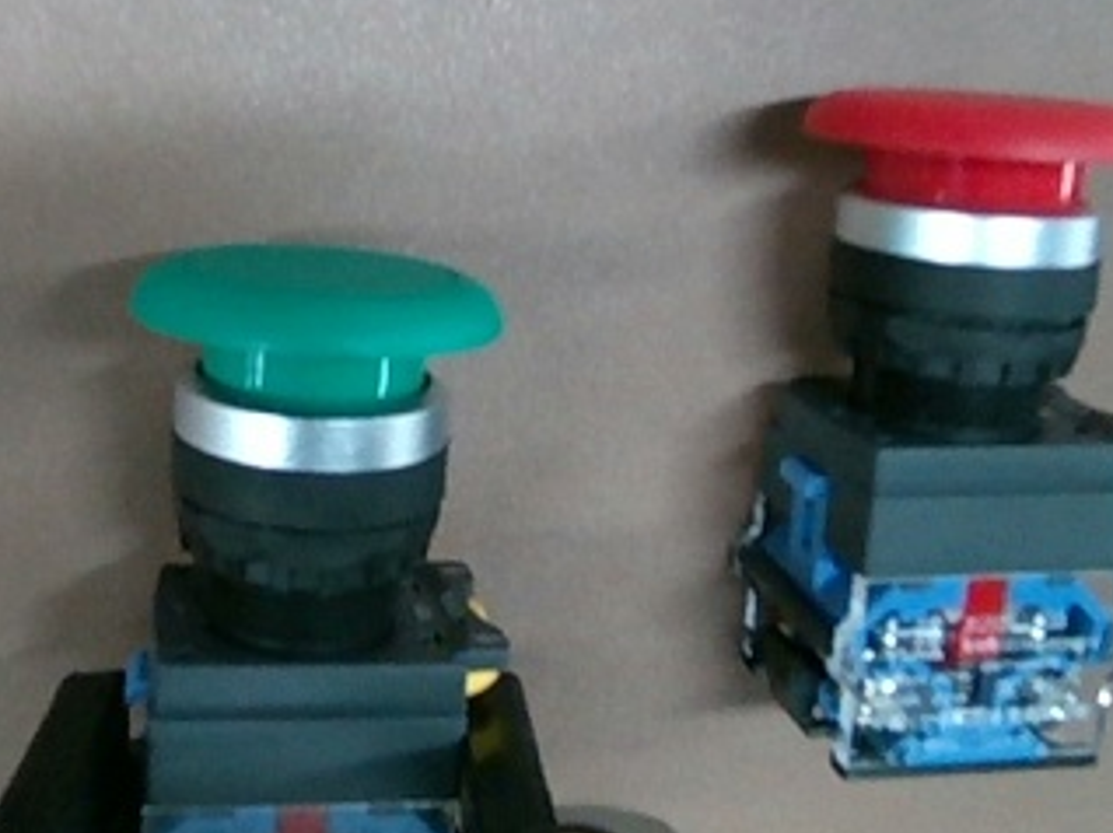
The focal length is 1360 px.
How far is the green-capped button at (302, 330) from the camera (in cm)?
13.1
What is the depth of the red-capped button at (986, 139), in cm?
15.4
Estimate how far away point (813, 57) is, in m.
0.167
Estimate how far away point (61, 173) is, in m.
0.155
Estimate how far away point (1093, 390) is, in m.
0.179
